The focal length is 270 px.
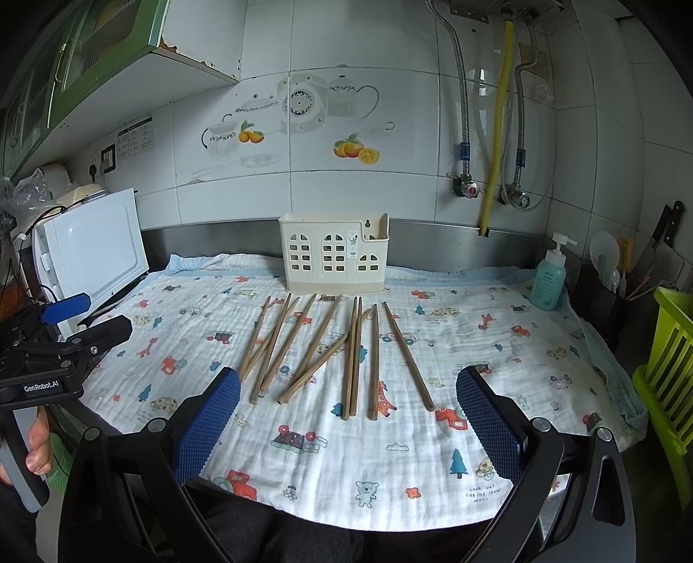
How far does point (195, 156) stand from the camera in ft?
1.737

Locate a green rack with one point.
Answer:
[667,368]

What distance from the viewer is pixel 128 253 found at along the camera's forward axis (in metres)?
0.515

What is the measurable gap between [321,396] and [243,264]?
0.418 m

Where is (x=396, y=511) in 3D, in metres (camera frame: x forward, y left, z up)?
(0.167, -0.042, -0.183)

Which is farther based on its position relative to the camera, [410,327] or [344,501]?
[410,327]

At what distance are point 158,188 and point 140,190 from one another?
0.262 ft

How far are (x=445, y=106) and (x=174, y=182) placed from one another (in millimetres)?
698

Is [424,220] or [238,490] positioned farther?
[424,220]

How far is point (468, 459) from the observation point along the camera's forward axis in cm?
20.4

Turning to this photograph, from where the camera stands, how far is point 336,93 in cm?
45.6

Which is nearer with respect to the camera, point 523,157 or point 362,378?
point 362,378

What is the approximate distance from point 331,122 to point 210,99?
320mm

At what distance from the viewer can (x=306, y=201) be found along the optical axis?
579mm

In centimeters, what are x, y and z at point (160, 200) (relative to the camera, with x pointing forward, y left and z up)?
(58.6, 52.6, 26.6)

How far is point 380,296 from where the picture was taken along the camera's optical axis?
49.7 cm

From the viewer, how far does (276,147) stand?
0.521m

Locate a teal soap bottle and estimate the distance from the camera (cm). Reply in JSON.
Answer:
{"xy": [548, 282], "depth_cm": 42.4}

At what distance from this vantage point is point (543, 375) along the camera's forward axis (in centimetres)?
28.9
